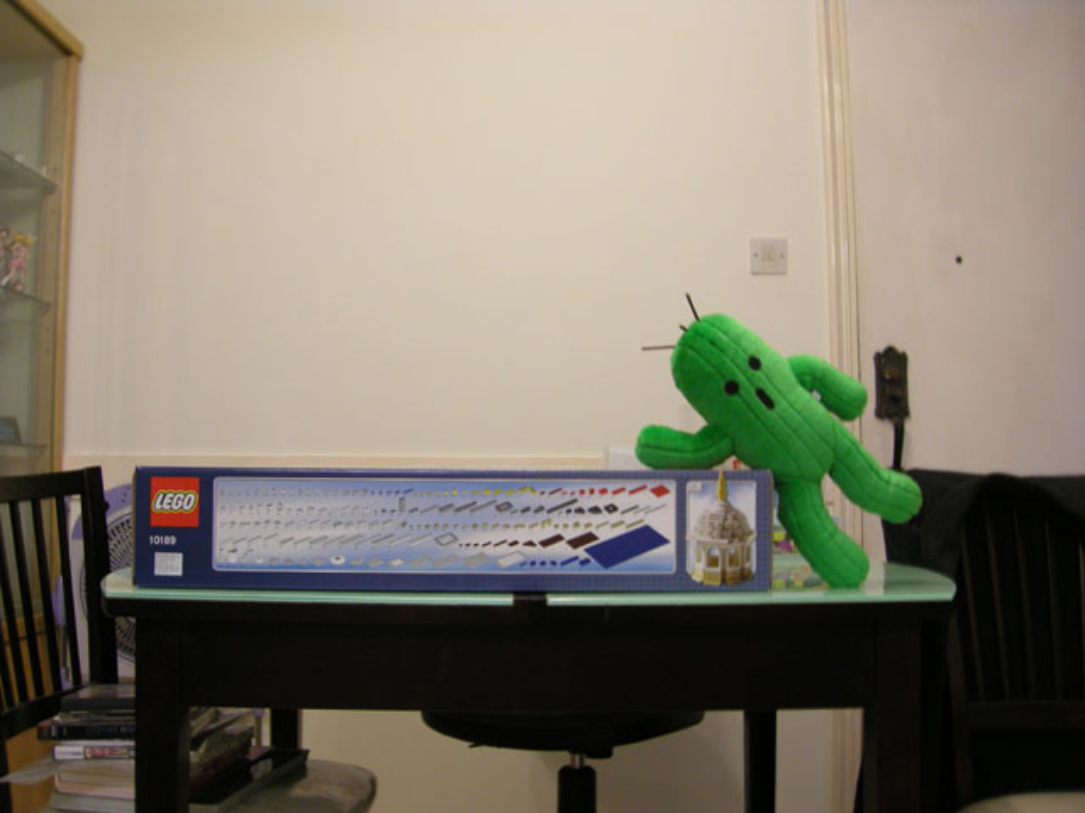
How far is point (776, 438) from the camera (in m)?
1.022
